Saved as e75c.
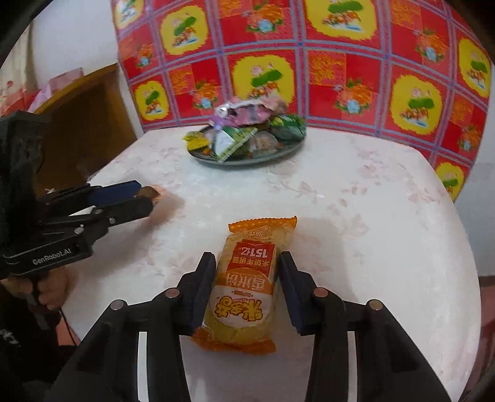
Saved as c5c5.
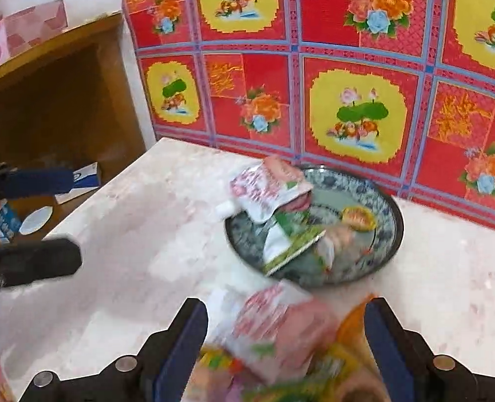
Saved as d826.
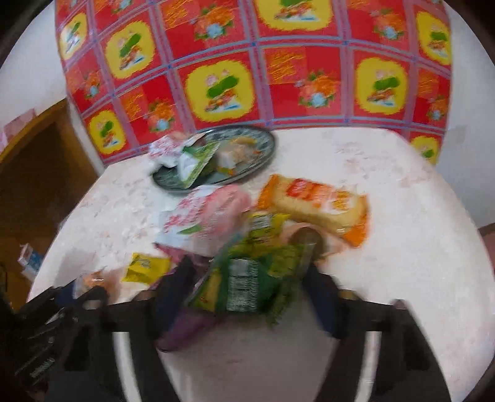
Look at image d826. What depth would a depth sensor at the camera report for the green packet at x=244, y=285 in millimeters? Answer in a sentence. It's about 93 millimetres away.
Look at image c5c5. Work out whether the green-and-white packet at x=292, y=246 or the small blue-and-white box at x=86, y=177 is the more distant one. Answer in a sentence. The small blue-and-white box lies farther out.
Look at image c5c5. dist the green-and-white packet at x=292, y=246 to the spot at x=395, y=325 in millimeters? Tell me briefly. Estimated: 156 millimetres.
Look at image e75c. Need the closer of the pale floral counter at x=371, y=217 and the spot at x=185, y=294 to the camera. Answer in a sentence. It's the spot at x=185, y=294.
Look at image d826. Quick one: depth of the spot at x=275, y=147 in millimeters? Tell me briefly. Roughly 217 millimetres.
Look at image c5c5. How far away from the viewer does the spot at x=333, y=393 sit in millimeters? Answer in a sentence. That's 164 millimetres.
